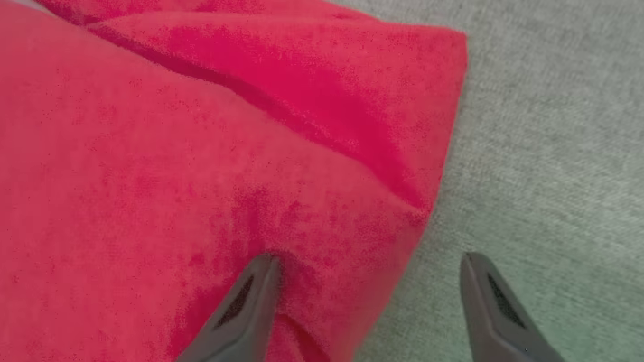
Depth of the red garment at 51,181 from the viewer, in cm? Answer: Approximately 11.7 cm
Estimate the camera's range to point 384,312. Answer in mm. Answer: Approximately 128 mm
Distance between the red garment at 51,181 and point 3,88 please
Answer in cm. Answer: Approximately 2.9 cm
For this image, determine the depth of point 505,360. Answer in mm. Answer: Approximately 76 mm
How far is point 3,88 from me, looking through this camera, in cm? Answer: Approximately 12.3 cm
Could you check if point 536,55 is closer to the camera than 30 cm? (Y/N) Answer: Y
